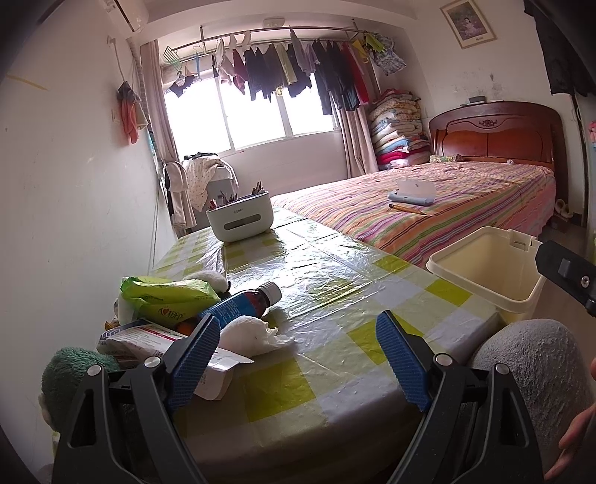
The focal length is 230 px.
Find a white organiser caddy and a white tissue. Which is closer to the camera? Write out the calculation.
White organiser caddy: pixel (245, 217), depth ≈ 65.4 cm
White tissue: pixel (247, 337), depth ≈ 19.6 cm
Compare the depths: 19.6 < 65.4
Answer: white tissue
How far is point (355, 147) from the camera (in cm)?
274.7
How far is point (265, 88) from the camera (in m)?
2.022
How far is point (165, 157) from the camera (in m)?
1.512
